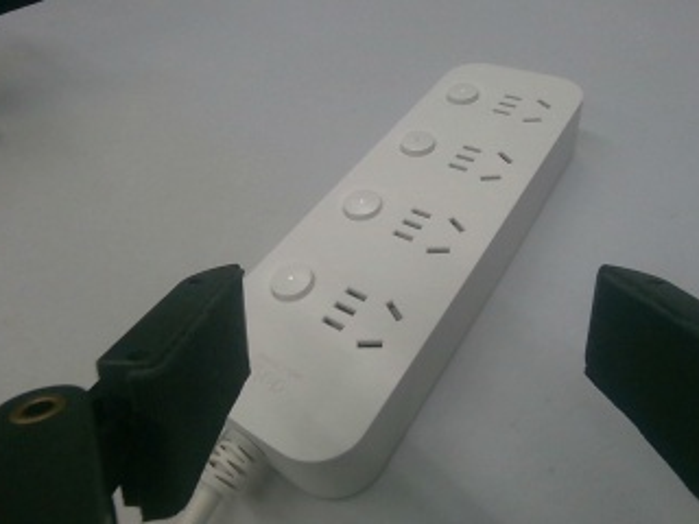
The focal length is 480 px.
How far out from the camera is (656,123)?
9.38 inches

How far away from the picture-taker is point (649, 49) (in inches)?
11.20

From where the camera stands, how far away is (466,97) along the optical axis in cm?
21.5

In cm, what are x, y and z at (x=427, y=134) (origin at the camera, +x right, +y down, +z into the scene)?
(3.3, -5.4, 20.1)

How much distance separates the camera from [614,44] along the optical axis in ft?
0.962

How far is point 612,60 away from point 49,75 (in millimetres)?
407

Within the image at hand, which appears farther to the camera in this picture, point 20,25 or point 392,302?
point 20,25

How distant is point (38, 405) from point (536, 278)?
0.554 ft

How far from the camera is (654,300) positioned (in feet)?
0.259

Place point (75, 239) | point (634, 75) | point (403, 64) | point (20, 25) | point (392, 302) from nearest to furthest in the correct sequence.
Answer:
point (392, 302) < point (75, 239) < point (634, 75) < point (403, 64) < point (20, 25)

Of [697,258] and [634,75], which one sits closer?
[697,258]

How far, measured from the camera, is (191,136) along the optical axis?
28.9cm

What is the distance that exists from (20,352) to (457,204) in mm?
186

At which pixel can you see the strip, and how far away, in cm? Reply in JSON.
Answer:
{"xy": [416, 252], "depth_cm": 16.1}

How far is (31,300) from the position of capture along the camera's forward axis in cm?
21.7

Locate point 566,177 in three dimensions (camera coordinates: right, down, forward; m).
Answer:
(0.103, -0.040, 0.221)

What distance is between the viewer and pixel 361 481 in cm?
13.8

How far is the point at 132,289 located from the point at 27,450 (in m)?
0.171

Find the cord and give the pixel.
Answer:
(212, 481)
